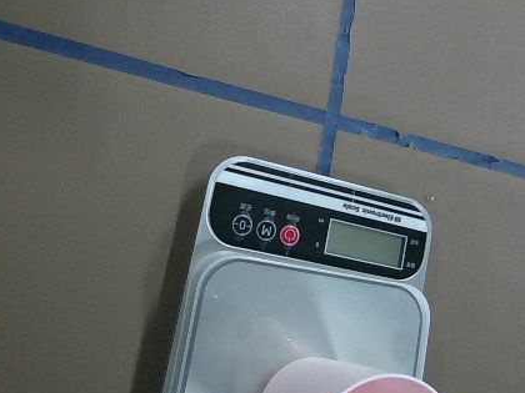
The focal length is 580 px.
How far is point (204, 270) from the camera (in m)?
0.304
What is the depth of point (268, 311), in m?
0.314
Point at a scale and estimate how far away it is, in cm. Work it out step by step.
Position in the image: (308, 265)
Opposite edges: (181, 310), (422, 364)
Apparent size = √((422 - 181)² + (364 - 310)²) = 247 px
Real size ≈ 14.6 cm
Depth = focal length · real size / apparent size = 580 · 14.6 / 247 = 34.3 cm
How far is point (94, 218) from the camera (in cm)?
31.3
